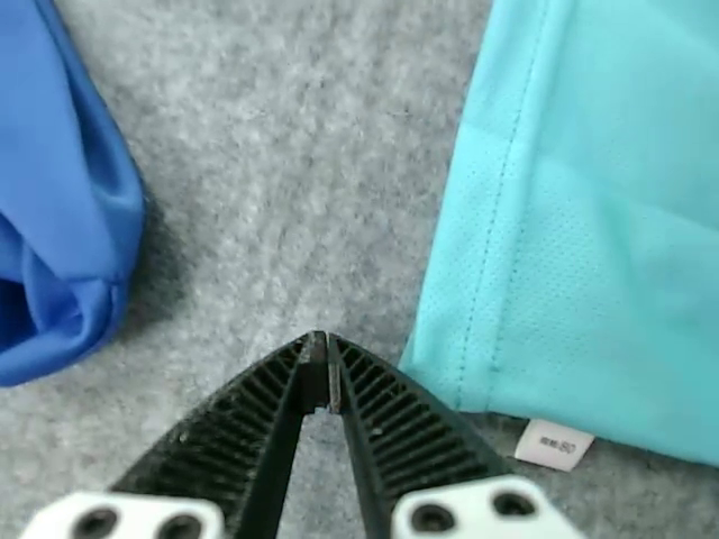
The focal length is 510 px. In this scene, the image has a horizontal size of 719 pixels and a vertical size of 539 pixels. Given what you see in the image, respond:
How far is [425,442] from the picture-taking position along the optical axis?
0.294ft

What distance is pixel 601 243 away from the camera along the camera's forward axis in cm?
11.7

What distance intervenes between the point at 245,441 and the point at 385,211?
0.068 m

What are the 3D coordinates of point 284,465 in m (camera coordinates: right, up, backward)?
(-0.012, -0.040, -0.101)

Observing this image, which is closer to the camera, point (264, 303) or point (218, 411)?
point (218, 411)

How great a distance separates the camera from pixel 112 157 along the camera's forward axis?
13.2cm

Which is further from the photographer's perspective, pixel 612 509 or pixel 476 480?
pixel 612 509

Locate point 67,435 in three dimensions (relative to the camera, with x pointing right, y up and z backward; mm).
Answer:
(-78, -48, -145)

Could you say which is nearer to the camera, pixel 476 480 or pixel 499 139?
pixel 476 480

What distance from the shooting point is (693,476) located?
12.7 centimetres

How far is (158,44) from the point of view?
13.8 centimetres

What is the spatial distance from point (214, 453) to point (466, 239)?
0.071 metres

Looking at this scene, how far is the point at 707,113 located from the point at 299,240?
10.1cm

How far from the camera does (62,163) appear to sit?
0.380ft

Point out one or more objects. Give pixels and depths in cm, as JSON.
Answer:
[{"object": "bunched-up blue cloth", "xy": [56, 225], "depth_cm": 11.4}, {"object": "bare grey felt table", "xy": [293, 168], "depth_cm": 13.6}, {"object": "long teal folded shirt", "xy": [584, 225], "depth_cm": 11.8}]

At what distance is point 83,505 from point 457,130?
11.1cm

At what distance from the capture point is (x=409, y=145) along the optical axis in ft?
0.433

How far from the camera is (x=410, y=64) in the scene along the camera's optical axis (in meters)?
0.131
